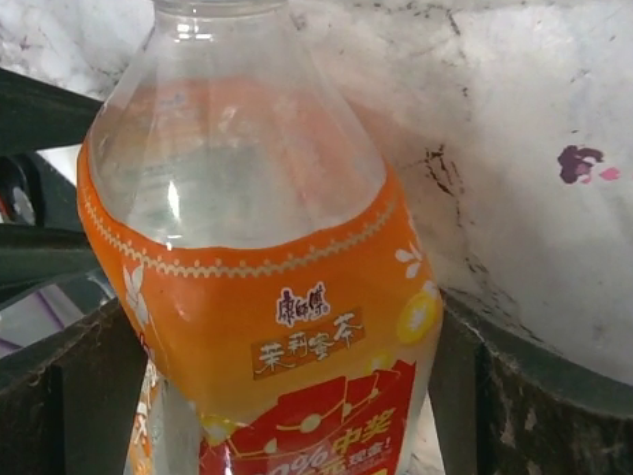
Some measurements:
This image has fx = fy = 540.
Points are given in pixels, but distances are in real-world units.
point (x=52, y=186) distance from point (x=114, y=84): 145 mm
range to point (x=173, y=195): 92 mm
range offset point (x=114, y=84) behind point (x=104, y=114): 129 mm
